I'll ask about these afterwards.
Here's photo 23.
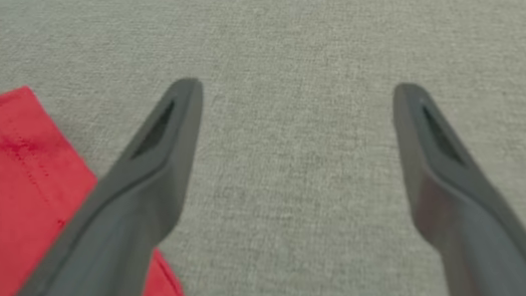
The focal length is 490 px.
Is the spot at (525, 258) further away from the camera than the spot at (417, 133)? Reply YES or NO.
NO
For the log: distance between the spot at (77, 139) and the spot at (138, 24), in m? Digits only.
0.097
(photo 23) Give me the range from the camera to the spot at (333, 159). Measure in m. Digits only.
0.191
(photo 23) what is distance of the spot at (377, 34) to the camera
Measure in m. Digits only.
0.247
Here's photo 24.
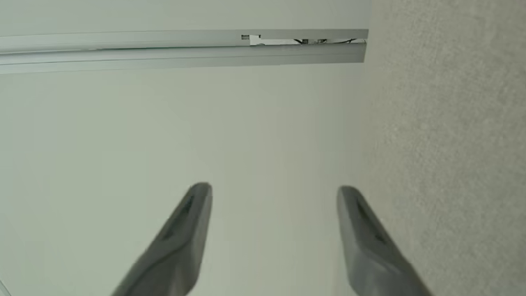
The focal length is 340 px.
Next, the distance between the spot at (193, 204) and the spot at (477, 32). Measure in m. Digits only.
0.159
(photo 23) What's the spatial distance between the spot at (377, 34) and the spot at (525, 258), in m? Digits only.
0.194
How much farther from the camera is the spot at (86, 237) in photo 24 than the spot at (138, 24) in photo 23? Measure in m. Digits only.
0.590
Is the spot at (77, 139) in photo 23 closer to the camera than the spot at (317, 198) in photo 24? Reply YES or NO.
YES
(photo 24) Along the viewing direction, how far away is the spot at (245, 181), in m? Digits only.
0.822
